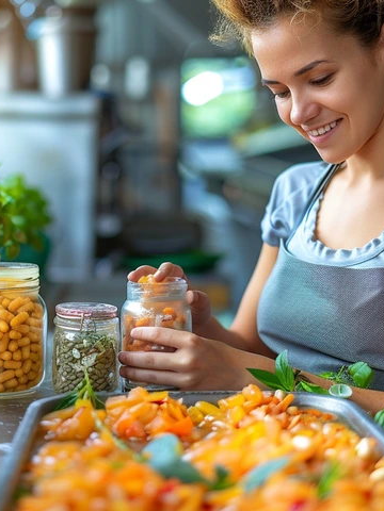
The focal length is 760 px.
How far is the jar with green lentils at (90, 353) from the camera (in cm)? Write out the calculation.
Opposite edges: (94, 302), (95, 391)
Real size: about 13.7 cm
Apparent size = sqrt((95 - 94)^2 + (391 - 302)^2) = 89 px
Depth = focal length * real size / apparent size = 760 * 13.7 / 89 = 117.0 cm
